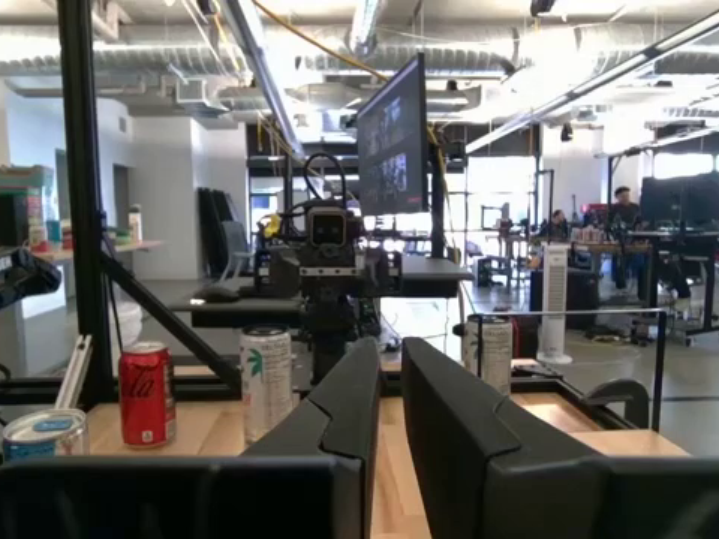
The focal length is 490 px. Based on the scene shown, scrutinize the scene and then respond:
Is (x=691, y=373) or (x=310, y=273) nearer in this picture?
(x=310, y=273)

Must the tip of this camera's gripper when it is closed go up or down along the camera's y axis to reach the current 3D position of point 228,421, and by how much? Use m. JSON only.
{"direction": "down", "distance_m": 0.190}

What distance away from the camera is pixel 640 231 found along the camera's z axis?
4.56m

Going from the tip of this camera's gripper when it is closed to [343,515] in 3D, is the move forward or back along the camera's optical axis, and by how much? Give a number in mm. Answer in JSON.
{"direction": "back", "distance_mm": 68}

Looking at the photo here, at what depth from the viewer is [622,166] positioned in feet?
17.78

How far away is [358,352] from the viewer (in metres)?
0.10

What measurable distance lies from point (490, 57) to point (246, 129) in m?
2.57

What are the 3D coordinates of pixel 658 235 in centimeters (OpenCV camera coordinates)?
(270.7, -30.5, 444.0)

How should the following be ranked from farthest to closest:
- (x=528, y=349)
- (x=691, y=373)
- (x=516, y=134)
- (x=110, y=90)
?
1. (x=516, y=134)
2. (x=110, y=90)
3. (x=528, y=349)
4. (x=691, y=373)

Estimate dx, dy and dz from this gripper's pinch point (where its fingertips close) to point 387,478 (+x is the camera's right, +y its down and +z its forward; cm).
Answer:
(2.2, 20.6, 41.3)

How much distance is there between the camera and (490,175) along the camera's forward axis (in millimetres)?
5320

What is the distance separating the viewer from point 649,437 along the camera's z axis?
52.1cm

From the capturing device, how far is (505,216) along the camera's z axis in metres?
5.11

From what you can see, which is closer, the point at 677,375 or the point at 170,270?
the point at 677,375

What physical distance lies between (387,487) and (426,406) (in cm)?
46.4

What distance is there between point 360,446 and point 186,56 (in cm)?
485.5

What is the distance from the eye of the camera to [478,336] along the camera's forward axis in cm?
54.6

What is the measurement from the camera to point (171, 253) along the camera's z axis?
17.018ft

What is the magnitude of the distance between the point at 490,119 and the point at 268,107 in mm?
2349

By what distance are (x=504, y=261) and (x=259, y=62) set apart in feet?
9.96

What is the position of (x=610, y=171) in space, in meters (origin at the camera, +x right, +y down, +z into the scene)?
(2.720, -1.064, 5.316)

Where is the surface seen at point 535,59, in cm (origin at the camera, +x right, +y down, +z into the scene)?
(151.5, -181.2, 420.9)

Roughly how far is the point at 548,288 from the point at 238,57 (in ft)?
11.11

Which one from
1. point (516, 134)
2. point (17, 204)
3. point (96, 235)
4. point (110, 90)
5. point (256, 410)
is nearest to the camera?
point (256, 410)

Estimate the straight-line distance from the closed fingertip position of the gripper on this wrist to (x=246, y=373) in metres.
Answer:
0.46

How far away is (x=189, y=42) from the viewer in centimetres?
414.7
